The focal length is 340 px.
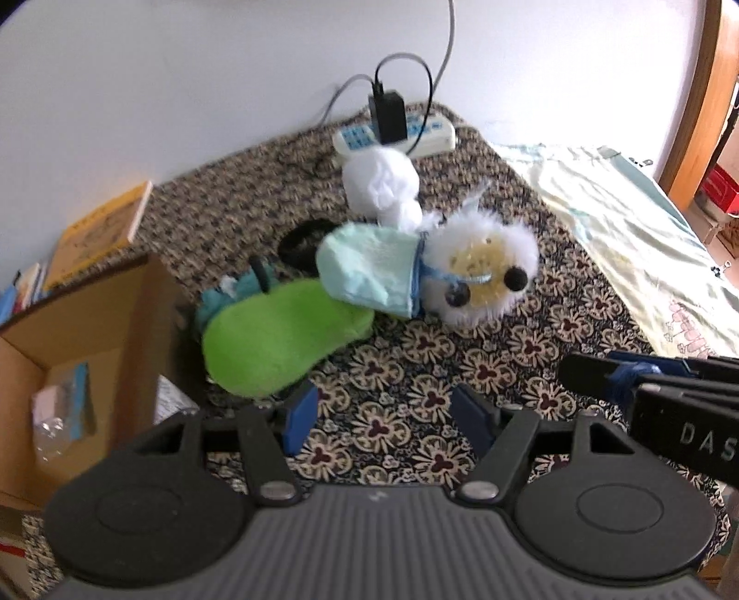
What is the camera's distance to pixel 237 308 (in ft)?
0.766

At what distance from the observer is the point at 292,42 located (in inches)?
16.73

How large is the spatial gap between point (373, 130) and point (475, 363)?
0.359 m

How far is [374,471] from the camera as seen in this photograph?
0.229 metres

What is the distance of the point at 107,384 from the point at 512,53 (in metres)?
0.855

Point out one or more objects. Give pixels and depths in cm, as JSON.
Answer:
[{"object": "pale blue tissue pack", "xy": [370, 273], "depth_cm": 23.5}, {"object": "patterned bedspread", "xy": [416, 383], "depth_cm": 26.6}, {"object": "green plush", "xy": [277, 339], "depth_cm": 22.6}, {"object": "power strip", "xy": [438, 139], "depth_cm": 42.7}, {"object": "open cardboard box", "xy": [93, 351], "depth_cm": 29.9}, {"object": "white cloth ball", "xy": [381, 183], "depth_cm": 30.9}]

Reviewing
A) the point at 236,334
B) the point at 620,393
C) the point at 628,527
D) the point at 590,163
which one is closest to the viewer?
the point at 628,527

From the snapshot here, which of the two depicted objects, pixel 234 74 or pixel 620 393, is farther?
pixel 234 74

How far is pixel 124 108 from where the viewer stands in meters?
0.393

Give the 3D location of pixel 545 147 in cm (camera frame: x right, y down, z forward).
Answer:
(37.8, -36.5, 66.1)

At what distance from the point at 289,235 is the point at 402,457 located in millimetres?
257

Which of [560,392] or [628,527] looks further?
[560,392]

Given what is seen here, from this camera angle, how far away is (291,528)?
49mm

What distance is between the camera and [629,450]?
6.4 cm

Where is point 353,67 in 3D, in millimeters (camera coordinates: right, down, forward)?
(-46, -414, 491)

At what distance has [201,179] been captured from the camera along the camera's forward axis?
0.507 m

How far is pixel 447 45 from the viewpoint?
487mm

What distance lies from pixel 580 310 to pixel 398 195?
208mm
